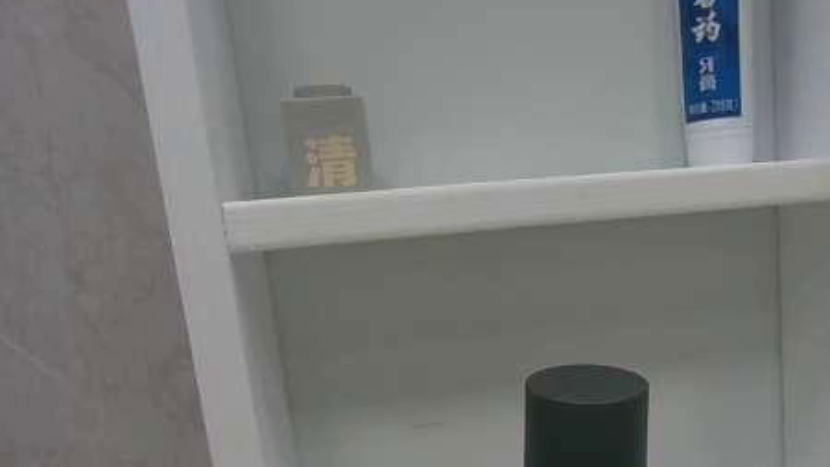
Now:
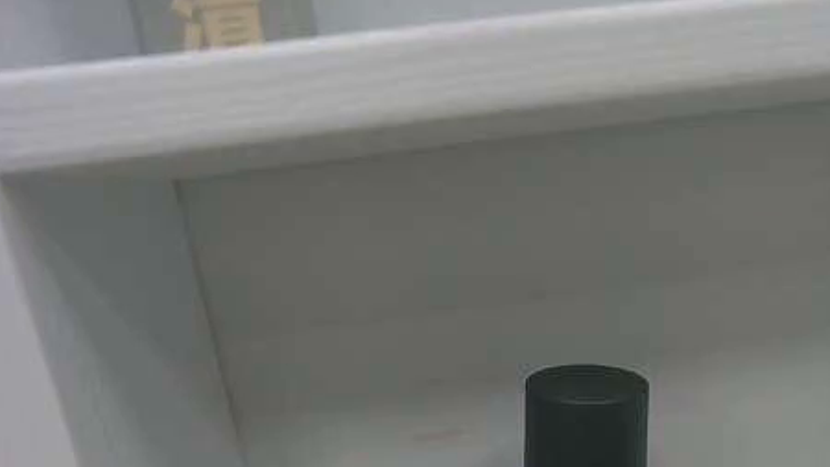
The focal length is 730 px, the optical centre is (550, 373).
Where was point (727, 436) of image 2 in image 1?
hidden
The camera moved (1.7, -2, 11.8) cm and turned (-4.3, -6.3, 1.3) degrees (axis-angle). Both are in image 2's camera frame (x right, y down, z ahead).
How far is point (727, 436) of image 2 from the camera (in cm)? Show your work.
Match in image 1: hidden, so can't triangulate
Depth by eye ≈ 25.3 cm
